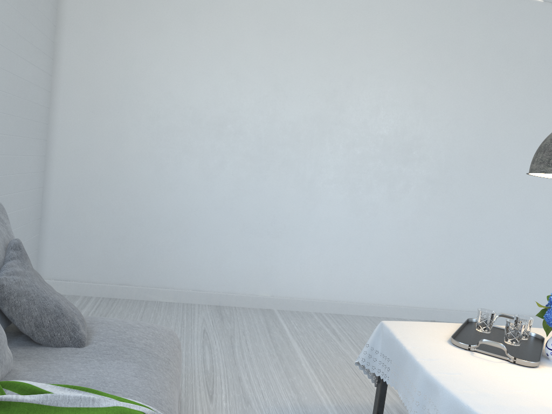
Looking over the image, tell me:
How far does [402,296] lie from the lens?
17.4 feet

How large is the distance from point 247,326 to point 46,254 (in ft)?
6.76

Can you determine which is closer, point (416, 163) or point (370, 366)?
point (370, 366)

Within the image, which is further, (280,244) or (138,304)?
(280,244)

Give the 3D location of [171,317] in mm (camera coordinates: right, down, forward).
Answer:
(-955, 930, 4376)

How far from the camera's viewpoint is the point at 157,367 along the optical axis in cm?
223

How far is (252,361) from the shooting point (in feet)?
11.9

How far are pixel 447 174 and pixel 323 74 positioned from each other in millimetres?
1749

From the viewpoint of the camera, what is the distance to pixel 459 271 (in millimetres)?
5391

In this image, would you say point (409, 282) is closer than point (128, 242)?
No

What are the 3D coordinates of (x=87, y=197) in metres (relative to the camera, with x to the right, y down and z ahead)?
(-1.81, -0.17, 4.59)

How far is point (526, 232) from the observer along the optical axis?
5485 millimetres

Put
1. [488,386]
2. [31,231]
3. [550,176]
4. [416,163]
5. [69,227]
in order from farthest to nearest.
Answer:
[416,163] > [69,227] > [31,231] > [550,176] > [488,386]

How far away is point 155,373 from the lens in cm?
217

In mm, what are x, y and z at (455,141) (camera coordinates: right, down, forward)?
(1949, -807, 5197)

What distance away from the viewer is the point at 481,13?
16.7 feet

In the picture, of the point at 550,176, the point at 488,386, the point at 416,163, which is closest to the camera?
the point at 488,386

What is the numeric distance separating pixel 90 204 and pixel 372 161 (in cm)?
288

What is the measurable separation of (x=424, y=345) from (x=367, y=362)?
1.14 feet

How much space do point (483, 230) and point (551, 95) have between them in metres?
1.69

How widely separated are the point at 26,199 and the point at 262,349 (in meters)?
2.37

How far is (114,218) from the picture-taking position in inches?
183

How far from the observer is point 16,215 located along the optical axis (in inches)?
153
